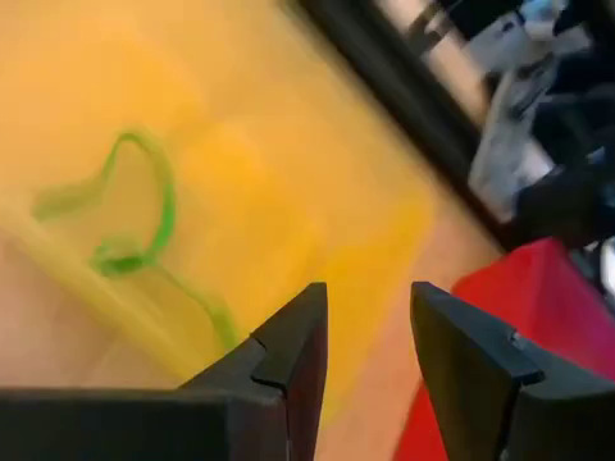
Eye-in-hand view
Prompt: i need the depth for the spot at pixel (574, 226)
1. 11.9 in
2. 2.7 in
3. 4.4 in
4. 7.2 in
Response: 1

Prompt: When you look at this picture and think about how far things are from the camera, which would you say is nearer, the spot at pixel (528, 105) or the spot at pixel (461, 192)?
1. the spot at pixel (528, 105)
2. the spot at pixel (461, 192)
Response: 2

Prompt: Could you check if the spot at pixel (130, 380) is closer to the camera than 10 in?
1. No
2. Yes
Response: 2

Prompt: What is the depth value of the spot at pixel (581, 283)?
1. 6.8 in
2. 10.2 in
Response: 2

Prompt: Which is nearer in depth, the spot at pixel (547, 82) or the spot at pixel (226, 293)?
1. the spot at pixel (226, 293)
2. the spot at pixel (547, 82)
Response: 1

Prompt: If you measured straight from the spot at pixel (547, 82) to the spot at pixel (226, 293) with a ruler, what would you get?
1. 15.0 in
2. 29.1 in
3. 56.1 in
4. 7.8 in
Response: 1

